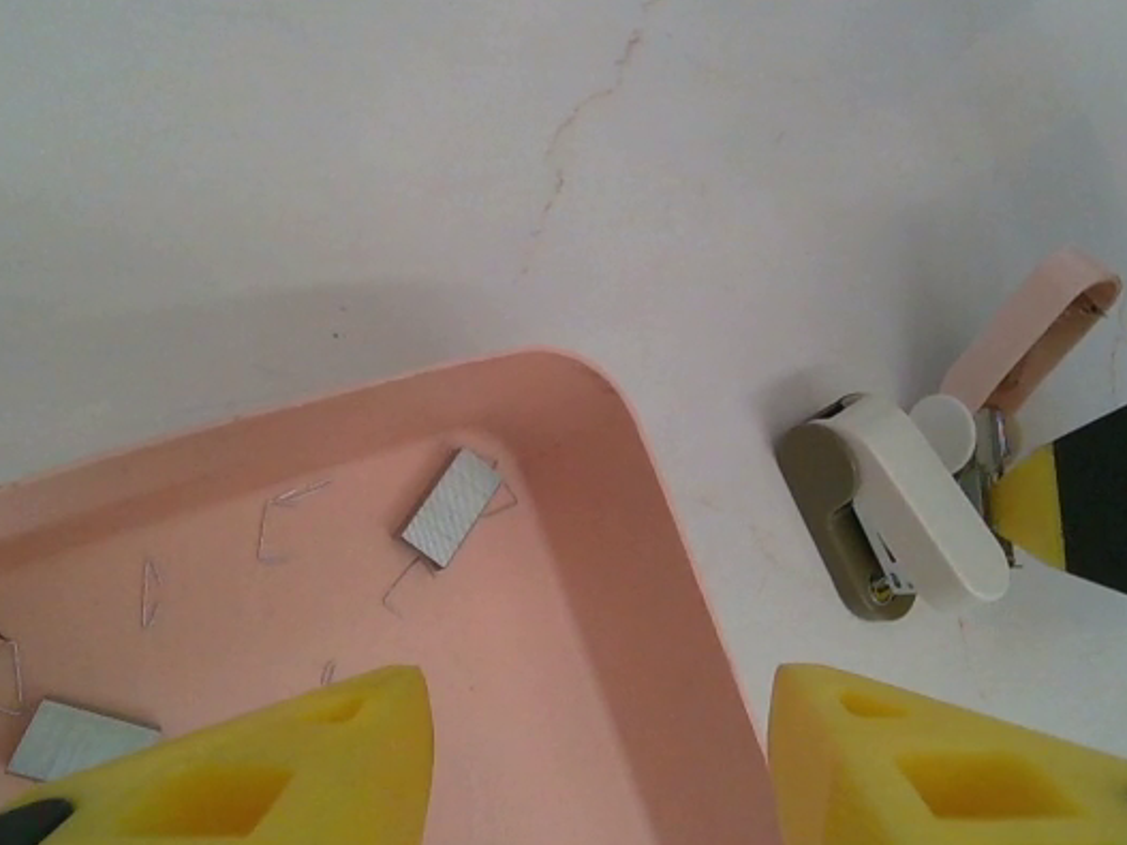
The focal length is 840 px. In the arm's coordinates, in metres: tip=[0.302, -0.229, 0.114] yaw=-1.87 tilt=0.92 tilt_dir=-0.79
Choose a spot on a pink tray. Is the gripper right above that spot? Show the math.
Pink tray: at (601, 771)
Going straight down, the gripper lands at: (354, 700)
Offset right in the picture ≈ 0.059 m
Offset up in the picture ≈ -0.016 m
Picture right, in the arm's axes = (cos(yaw), sin(yaw)) = (cos(-1.87), sin(-1.87)) = (-0.295, -0.956)
Picture up, in the arm's axes = (-sin(yaw), cos(yaw)) = (0.956, -0.295)
Move = offset right × picture right + offset up × picture up = 0.059 × (-0.295, -0.956) + (-0.016) × (0.956, -0.295) = (-0.033, -0.052) m
Target = tip + move = (0.302, -0.229) + (-0.033, -0.052) = (0.269, -0.281) m
Distance to move = √((-0.033)² + (-0.052)²) = 0.062 m
Lined up (within 0.02 m)? 0.062 ≥ 0.02, so no
